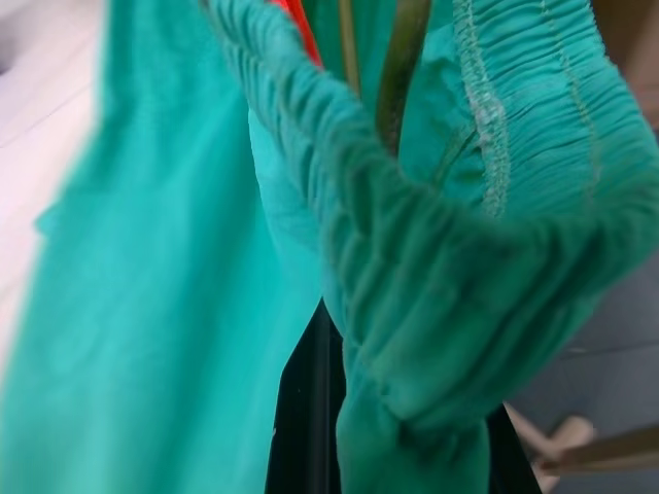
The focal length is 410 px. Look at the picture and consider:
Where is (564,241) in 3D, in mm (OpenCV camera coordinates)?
(44, -1, 75)

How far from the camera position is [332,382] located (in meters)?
0.064

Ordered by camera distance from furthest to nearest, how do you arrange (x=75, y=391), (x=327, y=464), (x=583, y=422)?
(x=583, y=422)
(x=75, y=391)
(x=327, y=464)

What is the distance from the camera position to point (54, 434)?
19.0cm

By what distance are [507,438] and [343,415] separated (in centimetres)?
2.4

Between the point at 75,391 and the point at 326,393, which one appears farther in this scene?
the point at 75,391

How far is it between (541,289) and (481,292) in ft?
0.043

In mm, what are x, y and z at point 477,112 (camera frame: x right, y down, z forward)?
(41, -36, 109)

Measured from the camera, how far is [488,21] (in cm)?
10.6

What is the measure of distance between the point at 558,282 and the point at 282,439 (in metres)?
0.057

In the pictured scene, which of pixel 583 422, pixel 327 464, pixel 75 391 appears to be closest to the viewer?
pixel 327 464

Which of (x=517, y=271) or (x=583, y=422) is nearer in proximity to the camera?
(x=517, y=271)

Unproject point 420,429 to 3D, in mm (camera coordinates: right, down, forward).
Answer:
(14, 28, 61)

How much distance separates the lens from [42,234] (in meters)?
0.240

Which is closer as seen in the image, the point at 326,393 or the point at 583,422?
the point at 326,393

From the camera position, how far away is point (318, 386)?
0.210 ft

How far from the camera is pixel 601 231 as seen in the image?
0.079 meters

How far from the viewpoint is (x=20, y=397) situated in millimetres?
202

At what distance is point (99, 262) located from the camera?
0.706ft

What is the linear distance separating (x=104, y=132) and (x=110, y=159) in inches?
0.87

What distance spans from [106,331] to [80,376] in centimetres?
2.4

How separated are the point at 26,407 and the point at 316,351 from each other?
0.676 feet

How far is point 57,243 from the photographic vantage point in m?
0.229
